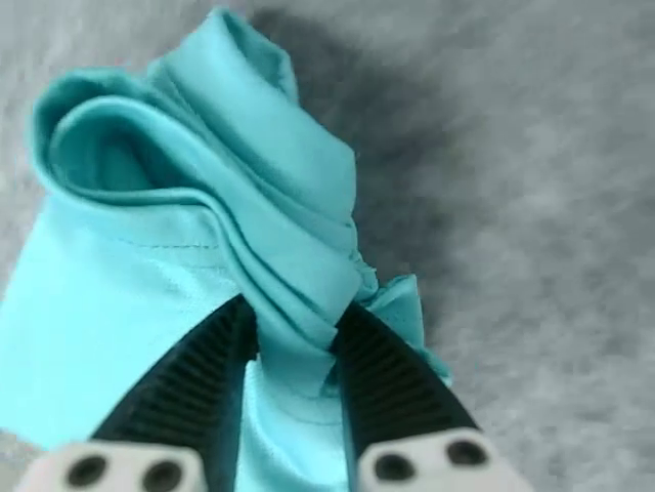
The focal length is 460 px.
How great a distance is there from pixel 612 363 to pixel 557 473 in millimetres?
49

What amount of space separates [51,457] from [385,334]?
7.1 cm

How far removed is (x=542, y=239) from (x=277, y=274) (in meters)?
0.08

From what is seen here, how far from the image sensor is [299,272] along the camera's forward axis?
11.7 cm

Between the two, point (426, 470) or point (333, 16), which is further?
point (333, 16)

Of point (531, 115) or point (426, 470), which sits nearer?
point (426, 470)

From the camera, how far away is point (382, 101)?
13.3 centimetres

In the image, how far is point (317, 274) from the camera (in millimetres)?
118

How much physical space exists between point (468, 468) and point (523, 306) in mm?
82

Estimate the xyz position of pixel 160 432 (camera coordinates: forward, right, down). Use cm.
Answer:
(8.2, -2.8, 3.4)

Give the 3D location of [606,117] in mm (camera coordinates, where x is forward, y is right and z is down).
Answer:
(120, 73, -31)

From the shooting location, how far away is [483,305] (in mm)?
146

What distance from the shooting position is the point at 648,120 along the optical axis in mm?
118

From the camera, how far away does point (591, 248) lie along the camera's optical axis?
0.436ft

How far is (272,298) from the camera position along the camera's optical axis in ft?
0.39

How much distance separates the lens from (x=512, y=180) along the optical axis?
131 millimetres

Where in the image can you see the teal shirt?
[193,235]
